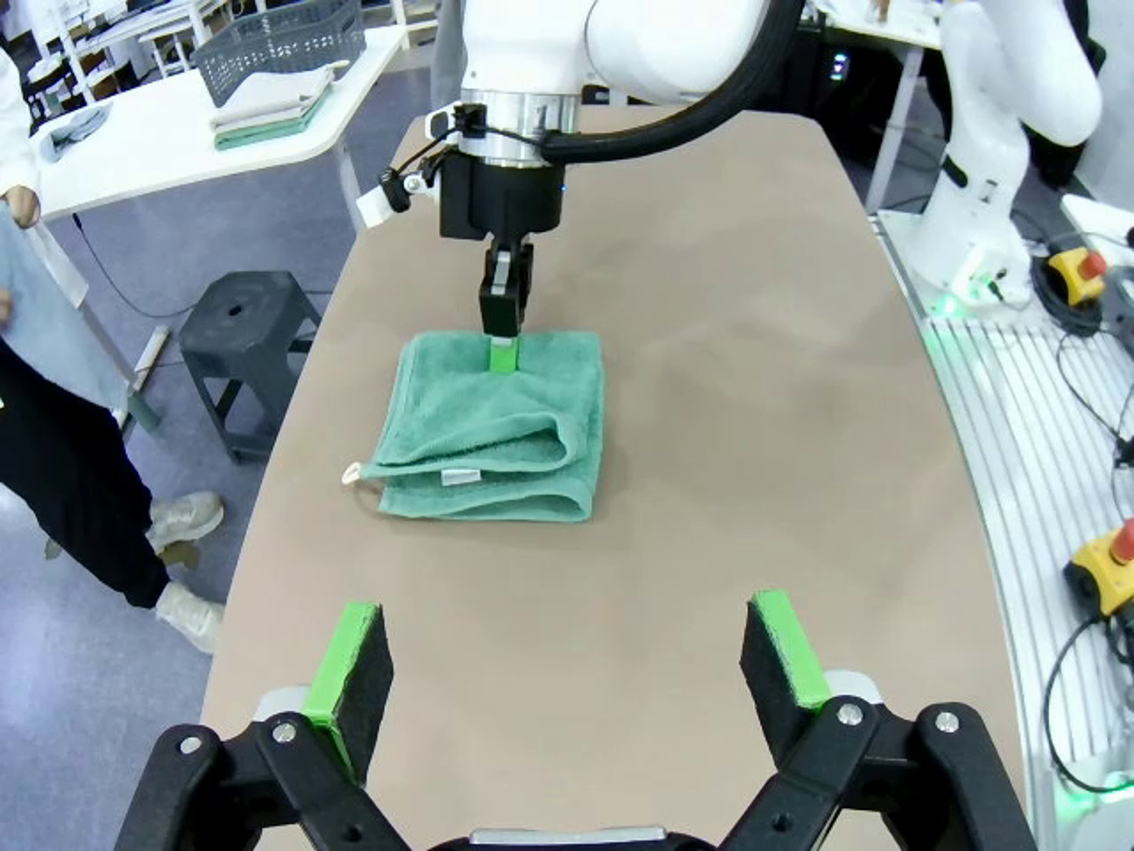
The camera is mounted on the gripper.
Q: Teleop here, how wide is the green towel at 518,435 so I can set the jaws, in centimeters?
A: roughly 17.9 centimeters
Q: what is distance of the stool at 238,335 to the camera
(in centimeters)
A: roughly 129.9 centimeters
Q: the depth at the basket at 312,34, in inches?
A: roughly 35.8 inches
